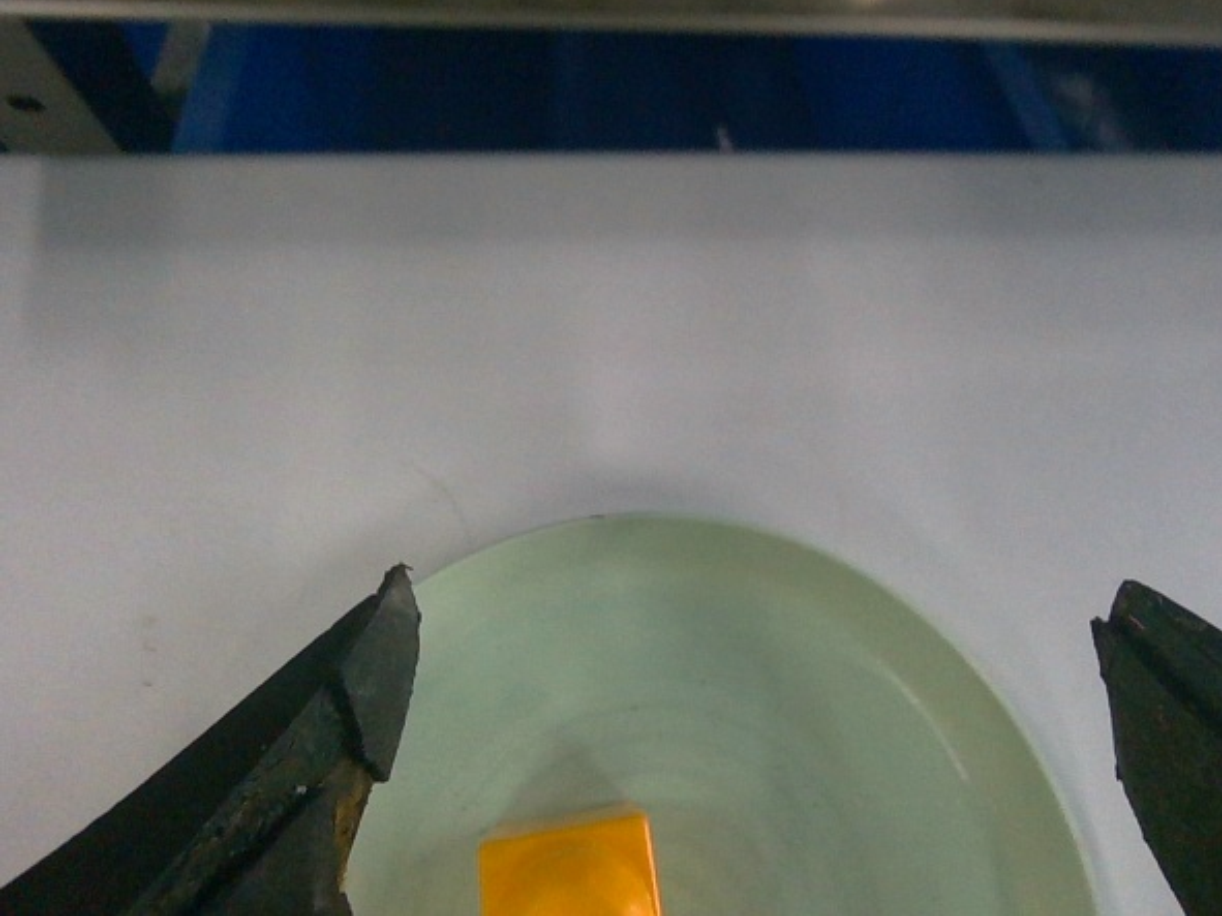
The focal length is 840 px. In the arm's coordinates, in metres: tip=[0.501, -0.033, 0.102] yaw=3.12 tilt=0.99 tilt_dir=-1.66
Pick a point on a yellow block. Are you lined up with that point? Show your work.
Yellow block: pixel (569, 867)
Where the gripper would land if lowered vertically: (683, 729)
Error right in the picture ≈ -0.022 m
Error up in the picture ≈ -0.026 m
Picture right, in the arm's axes = (cos(yaw), sin(yaw)) = (cos(3.12), sin(3.12)) = (-1.000, 0.022)
Picture up, in the arm's axes = (-sin(yaw), cos(yaw)) = (-0.022, -1.000)
Move = error right × picture right + error up × picture up = -0.022 × (-1.000, 0.022) + (-0.026) × (-0.022, -1.000) = (0.023, 0.026) m
Goal = tip + move = (0.501, -0.033) + (0.023, 0.026) = (0.524, -0.007) m
Length of the move = √(0.023² + 0.026²) = 0.035 m
Lined up (within 0.02 m)? 0.035 ≥ 0.02, so no
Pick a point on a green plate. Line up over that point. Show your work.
Green plate: pixel (869, 689)
Where the gripper would land if lowered vertically: (683, 729)
Error right in the picture ≈ 0.044 m
Error up in the picture ≈ 0.008 m
Picture right, in the arm's axes = (cos(yaw), sin(yaw)) = (cos(3.12), sin(3.12)) = (-1.000, 0.022)
Picture up, in the arm's axes = (-sin(yaw), cos(yaw)) = (-0.022, -1.000)
Move = error right × picture right + error up × picture up = 0.044 × (-1.000, 0.022) + 0.008 × (-0.022, -1.000) = (-0.044, -0.007) m
Goal = tip + move = (0.501, -0.033) + (-0.044, -0.007) = (0.457, -0.040) m
Length of the move = √((-0.044)² + (-0.007)²) = 0.045 m
Lined up to begin with (within 0.02 m)? 0.045 ≥ 0.02, so no
